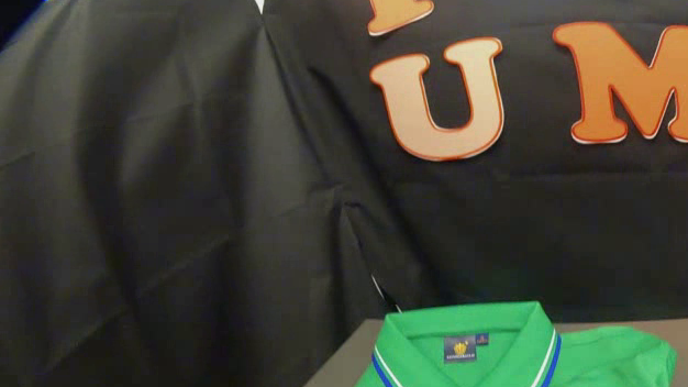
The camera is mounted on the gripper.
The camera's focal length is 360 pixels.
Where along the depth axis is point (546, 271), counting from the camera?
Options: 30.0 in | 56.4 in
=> 30.0 in
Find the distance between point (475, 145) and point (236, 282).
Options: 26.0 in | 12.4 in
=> 26.0 in
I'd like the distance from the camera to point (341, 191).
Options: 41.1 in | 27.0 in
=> 41.1 in
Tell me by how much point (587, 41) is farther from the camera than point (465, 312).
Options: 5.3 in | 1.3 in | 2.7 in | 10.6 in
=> 10.6 in
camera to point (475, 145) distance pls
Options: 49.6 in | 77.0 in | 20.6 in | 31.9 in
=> 31.9 in
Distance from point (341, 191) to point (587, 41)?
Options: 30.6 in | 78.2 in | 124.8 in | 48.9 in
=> 30.6 in
